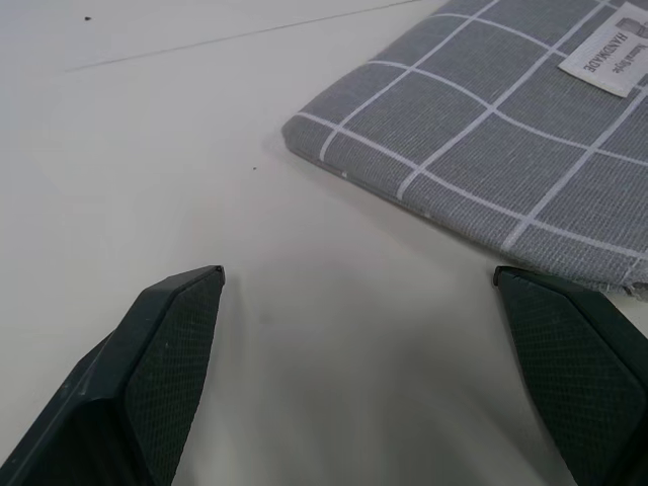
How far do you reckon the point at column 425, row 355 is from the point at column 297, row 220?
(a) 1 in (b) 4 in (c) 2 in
(c) 2 in
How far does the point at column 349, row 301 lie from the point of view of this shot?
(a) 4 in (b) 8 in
(a) 4 in
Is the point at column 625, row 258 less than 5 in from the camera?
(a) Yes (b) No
(a) Yes
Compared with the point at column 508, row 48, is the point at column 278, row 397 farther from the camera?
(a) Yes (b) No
(b) No
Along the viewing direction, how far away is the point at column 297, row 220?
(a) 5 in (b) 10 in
(a) 5 in
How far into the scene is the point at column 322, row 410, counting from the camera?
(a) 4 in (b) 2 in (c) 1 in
(a) 4 in
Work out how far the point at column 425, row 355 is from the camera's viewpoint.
4 in.
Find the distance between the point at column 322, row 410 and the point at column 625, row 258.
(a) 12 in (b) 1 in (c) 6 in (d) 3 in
(d) 3 in
